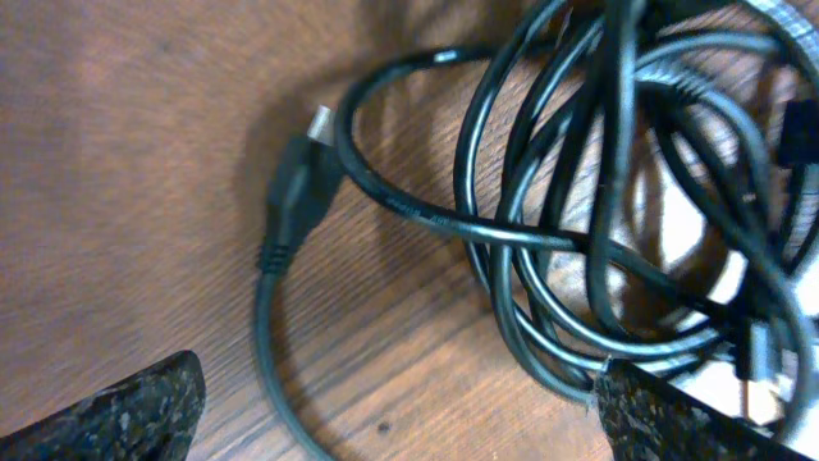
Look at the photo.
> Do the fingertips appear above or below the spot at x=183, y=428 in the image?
Above.
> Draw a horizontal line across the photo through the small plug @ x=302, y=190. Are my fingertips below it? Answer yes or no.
Yes.
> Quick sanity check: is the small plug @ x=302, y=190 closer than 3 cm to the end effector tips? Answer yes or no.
No.
